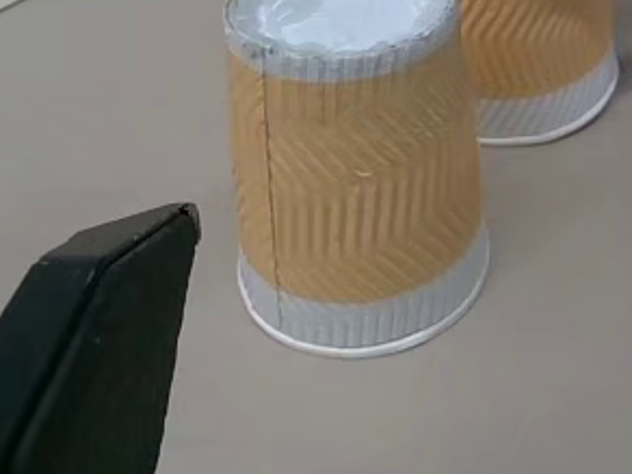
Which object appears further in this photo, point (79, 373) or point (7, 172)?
point (7, 172)

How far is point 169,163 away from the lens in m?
0.285

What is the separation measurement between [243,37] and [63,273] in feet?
0.391

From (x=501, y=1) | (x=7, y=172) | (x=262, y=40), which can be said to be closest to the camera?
(x=262, y=40)

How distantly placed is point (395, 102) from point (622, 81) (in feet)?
0.469

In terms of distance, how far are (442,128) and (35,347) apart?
0.464 feet

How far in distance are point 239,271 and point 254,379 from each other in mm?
33

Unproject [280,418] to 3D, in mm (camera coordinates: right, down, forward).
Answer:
(-8, 45, 217)

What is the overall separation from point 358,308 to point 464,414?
0.121 ft

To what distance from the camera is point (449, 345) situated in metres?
0.226

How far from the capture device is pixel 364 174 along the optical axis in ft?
0.632

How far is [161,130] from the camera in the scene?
29.8cm

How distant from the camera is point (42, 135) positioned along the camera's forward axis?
11.98 inches

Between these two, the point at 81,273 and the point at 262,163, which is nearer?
the point at 81,273

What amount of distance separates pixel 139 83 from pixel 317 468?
17.2cm

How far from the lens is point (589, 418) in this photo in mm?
205

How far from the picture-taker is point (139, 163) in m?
0.287

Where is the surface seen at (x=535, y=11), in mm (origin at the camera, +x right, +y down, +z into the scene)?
(66, -68, 248)

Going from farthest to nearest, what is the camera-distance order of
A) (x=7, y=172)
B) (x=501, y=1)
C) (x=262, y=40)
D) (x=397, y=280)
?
(x=7, y=172)
(x=501, y=1)
(x=397, y=280)
(x=262, y=40)

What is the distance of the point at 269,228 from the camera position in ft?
0.696

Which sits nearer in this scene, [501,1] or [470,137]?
[470,137]

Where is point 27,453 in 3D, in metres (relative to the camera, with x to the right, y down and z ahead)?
(-0.020, 0.015, 0.063)

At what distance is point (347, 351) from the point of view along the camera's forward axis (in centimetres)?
22.7
